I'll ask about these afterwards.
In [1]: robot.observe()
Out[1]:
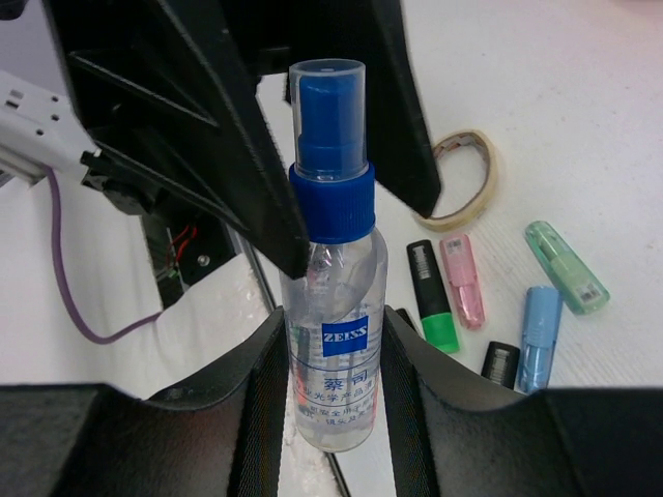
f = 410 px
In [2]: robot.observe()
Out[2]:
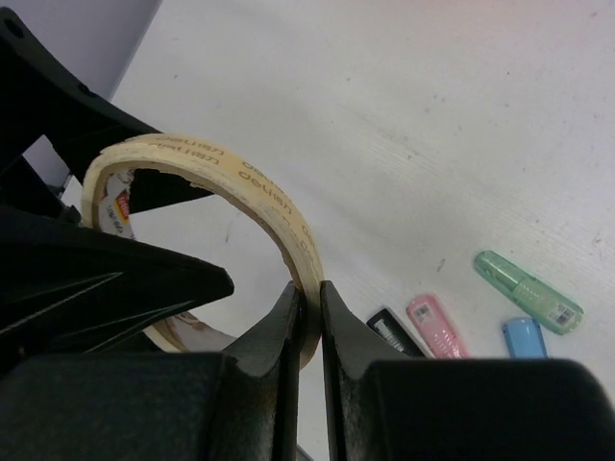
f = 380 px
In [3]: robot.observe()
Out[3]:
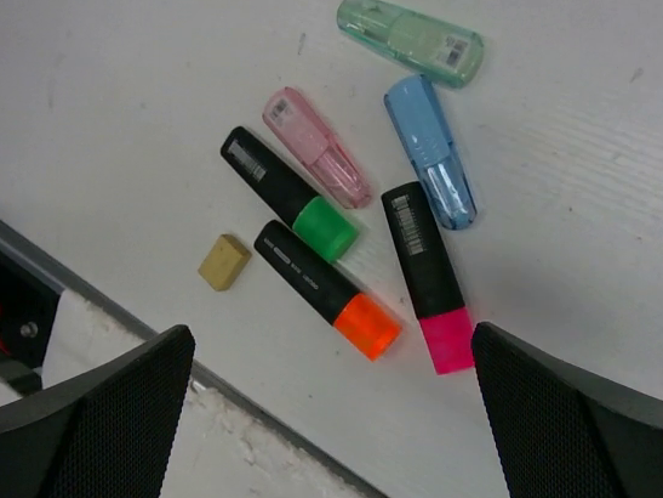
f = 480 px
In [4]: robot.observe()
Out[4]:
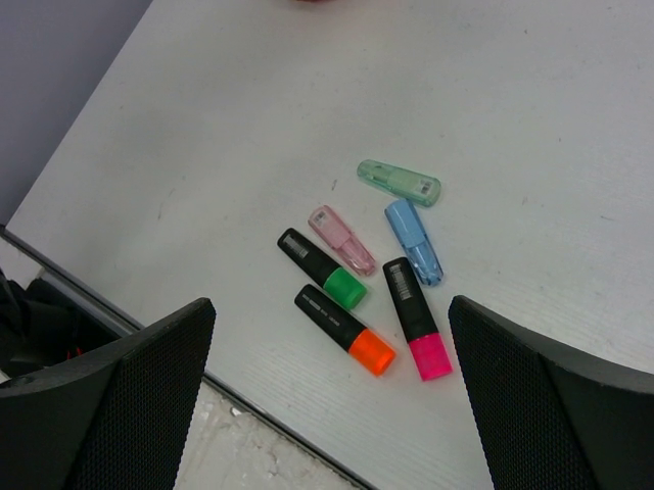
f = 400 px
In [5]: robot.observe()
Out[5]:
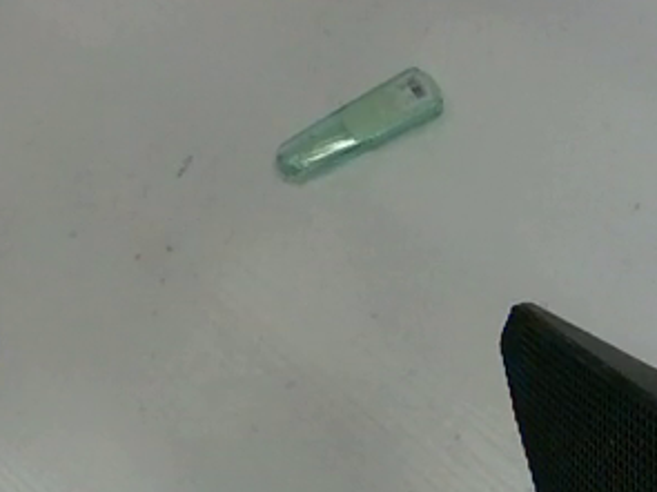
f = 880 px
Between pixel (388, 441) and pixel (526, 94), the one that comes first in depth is pixel (388, 441).
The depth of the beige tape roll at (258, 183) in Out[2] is 12.5 centimeters.
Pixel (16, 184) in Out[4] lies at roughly 61.4 centimeters from the camera.
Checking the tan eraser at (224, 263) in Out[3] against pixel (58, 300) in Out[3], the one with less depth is the tan eraser at (224, 263) in Out[3].
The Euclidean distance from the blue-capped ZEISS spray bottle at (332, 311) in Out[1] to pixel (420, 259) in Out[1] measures 26.8 centimeters.
